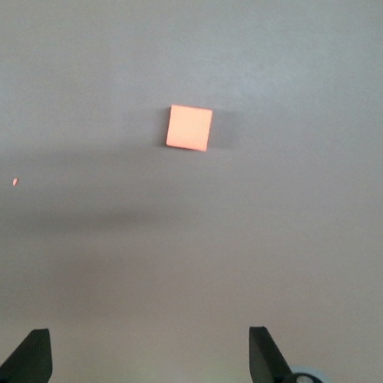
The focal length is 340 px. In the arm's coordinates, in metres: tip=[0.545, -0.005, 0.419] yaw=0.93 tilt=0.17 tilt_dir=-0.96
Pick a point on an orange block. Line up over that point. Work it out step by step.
Orange block: pixel (189, 127)
Where the gripper would land: (177, 175)
Gap right in the image ≈ 0.020 m
Gap up in the image ≈ 0.082 m
Image right, in the arm's axes = (cos(yaw), sin(yaw)) = (cos(0.93), sin(0.93)) = (0.598, 0.802)
Image up, in the arm's axes = (-sin(yaw), cos(yaw)) = (-0.802, 0.598)
Move = gap right × image right + gap up × image up = 0.020 × (0.598, 0.802) + 0.082 × (-0.802, 0.598) = (-0.054, 0.065) m
Goal = tip + move = (0.545, -0.005) + (-0.054, 0.065) = (0.491, 0.060) m
Distance to move = √((-0.054)² + 0.065²) = 0.085 m
Already lined up (within 0.02 m)? 0.085 ≥ 0.02, so no
